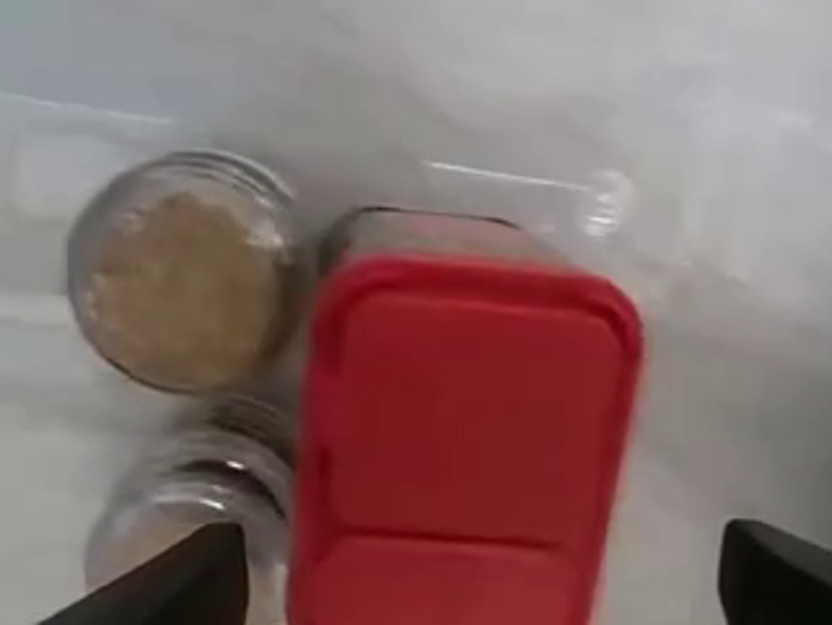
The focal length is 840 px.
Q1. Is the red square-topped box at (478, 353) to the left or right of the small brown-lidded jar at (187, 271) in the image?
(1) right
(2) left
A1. 1

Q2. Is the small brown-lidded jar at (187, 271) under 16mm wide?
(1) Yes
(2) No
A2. 2

